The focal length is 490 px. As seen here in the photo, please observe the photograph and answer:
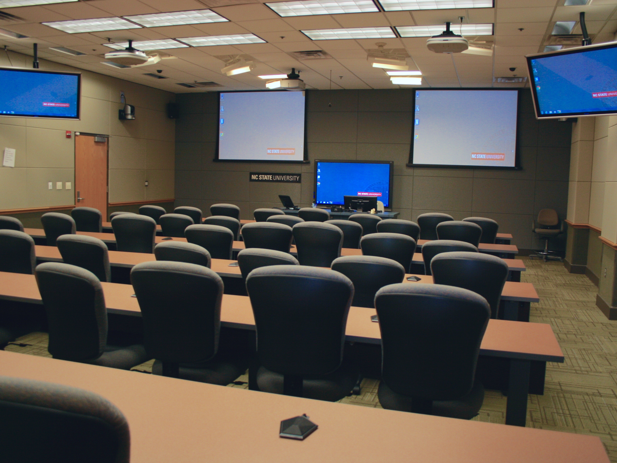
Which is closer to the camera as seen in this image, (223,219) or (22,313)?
(22,313)

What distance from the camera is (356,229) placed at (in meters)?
5.42

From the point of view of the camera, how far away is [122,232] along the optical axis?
5.05 m

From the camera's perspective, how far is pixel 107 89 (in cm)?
963

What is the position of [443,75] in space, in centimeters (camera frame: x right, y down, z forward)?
(238, -276, 865)

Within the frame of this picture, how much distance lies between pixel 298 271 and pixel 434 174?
334 inches

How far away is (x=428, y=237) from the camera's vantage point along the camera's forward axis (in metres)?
6.36

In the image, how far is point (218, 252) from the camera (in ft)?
14.9

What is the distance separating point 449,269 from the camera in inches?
111

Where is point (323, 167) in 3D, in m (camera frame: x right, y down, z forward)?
(0.32, -1.39, 10.60)

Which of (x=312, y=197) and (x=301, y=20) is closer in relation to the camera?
(x=301, y=20)

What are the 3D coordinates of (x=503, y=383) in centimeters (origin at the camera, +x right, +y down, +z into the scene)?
(134, 105, 337)

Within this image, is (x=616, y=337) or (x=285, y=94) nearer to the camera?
(x=616, y=337)

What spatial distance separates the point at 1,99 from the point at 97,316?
633cm

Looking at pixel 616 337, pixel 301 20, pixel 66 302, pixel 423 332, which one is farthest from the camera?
pixel 301 20

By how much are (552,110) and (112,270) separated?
475 cm

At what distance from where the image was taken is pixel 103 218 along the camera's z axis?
32.2 feet

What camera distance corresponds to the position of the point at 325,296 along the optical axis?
2077 millimetres

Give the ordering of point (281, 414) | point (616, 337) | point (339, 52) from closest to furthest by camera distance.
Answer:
point (281, 414) → point (616, 337) → point (339, 52)

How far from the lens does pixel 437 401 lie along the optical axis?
2156 mm

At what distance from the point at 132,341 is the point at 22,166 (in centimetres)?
644

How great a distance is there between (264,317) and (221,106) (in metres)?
9.84

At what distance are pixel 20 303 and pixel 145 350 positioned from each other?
5.21 feet
